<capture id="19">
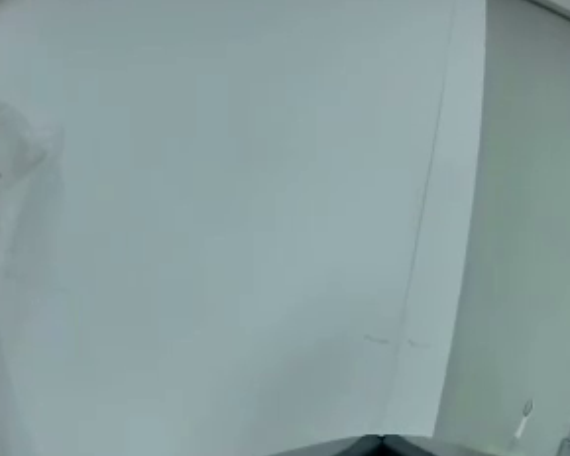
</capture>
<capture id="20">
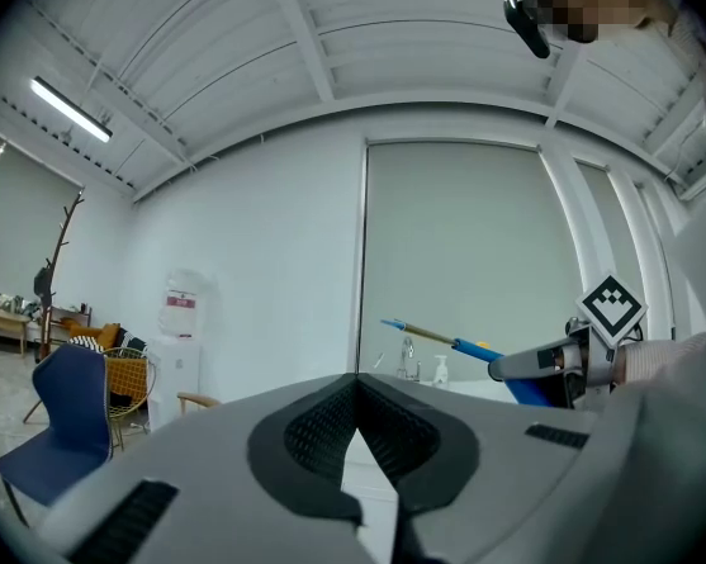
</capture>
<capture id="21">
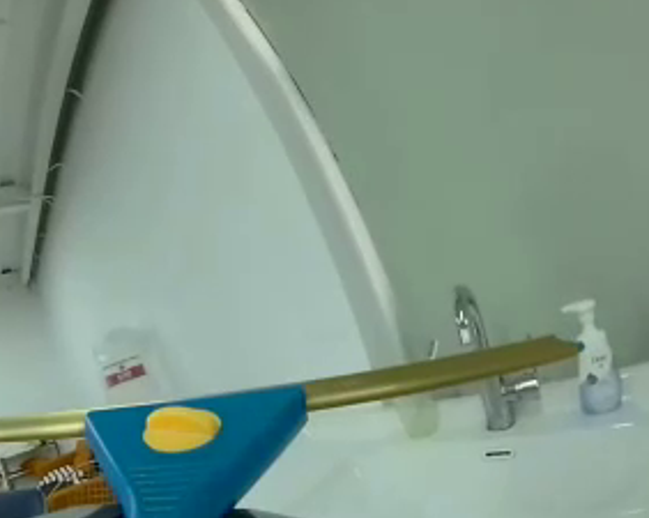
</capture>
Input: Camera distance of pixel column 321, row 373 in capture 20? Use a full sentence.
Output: The camera sees pixel column 321, row 373 in capture 20 at a depth of 90.8 centimetres.
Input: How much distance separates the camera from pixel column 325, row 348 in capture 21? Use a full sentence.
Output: Along the camera's viewing axis, pixel column 325, row 348 in capture 21 is 89.2 centimetres out.
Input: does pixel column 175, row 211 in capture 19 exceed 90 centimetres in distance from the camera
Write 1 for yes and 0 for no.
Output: 0
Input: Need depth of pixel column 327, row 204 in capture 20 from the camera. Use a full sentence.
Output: Pixel column 327, row 204 in capture 20 lies at roughly 113.9 centimetres from the camera.
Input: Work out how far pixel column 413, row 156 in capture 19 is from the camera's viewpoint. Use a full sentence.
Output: From the lens, pixel column 413, row 156 in capture 19 is about 54.8 centimetres away.
